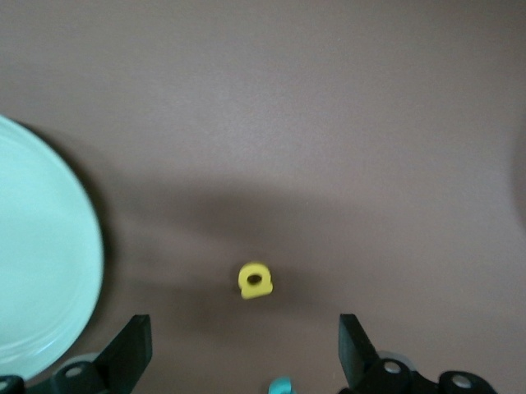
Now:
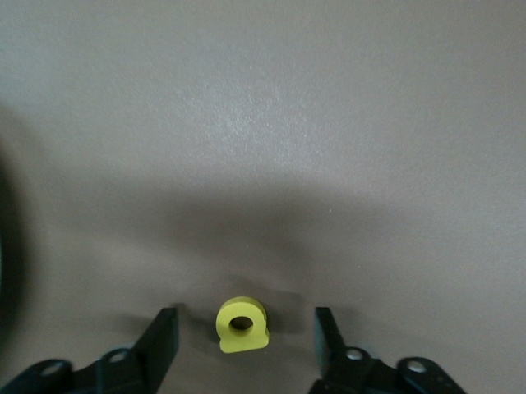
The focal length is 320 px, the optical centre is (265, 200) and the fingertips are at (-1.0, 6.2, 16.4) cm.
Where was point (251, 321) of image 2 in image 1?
[260, 277]
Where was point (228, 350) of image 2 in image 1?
[246, 296]
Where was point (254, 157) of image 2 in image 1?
[265, 162]
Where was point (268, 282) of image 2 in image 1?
[271, 252]
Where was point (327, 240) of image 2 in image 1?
[306, 225]
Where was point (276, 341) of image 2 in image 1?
[277, 289]
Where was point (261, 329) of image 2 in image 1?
[268, 281]
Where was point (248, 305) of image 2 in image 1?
[260, 266]
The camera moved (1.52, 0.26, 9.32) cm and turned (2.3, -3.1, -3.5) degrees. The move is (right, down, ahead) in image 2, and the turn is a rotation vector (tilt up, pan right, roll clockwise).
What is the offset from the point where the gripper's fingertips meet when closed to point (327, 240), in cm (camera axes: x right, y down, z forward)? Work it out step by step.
Same point in image 1: (306, 225)
Lens distortion: small
With the camera's turn undone = (306, 225) rotated by (-2.3, 3.1, 3.5) degrees = (322, 241)
Parallax in x = 322 - 327 = -5 px, too small to triangulate
Depth by eye ≈ 15.7 cm
Right of the camera = (x - centre x) · depth / focal length = (327 - 265) · 15.7 / 320 = 3.0 cm
Down from the camera = (y - centre y) · depth / focal length = (240 - 200) · 15.7 / 320 = 2.0 cm
Offset = (right, down, depth) - fingertips = (3.0, 2.0, 15.7) - (-1.0, 6.2, 16.4) = (4.0, -4.2, -0.7) cm
Between the fingers? no
